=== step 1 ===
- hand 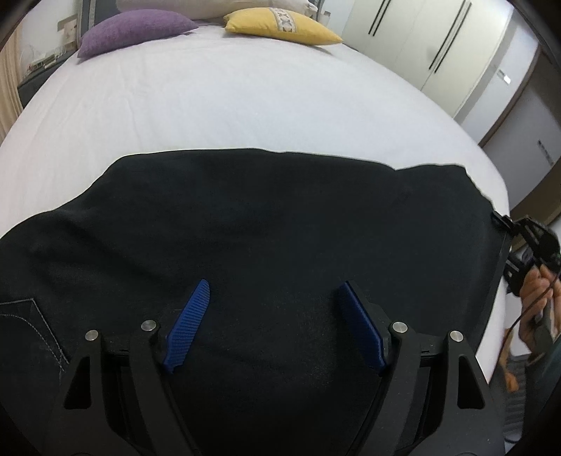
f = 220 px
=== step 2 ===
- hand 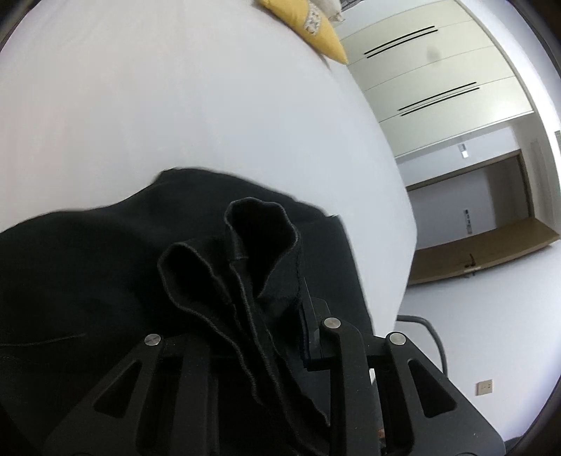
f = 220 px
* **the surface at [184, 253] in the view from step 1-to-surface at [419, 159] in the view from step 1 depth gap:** 206 millimeters.
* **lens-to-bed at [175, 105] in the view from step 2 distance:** 174 millimeters.
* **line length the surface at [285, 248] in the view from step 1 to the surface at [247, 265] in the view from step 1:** 25 millimeters.
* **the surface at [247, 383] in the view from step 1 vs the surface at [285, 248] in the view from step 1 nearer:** The surface at [247, 383] in the view from step 1.
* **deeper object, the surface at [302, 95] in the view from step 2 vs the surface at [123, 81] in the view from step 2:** The surface at [302, 95] in the view from step 2.
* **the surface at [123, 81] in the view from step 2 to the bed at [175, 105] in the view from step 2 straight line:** 63 millimeters.
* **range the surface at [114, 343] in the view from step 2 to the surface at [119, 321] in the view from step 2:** 14 millimeters.
